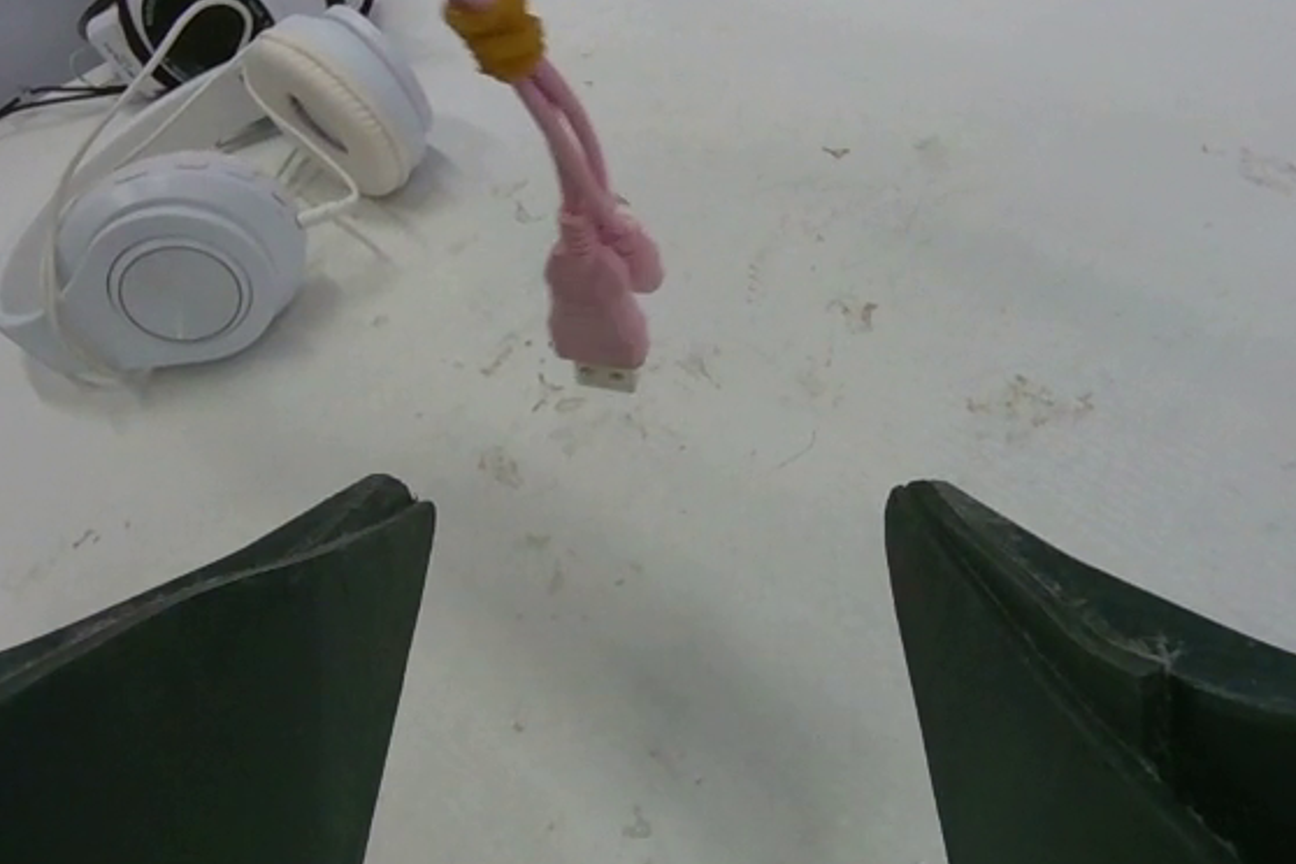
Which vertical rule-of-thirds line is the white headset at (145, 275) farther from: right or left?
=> right
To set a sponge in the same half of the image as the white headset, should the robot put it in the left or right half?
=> left
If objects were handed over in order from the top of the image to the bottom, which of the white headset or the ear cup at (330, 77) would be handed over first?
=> the ear cup
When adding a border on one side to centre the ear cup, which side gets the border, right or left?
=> left
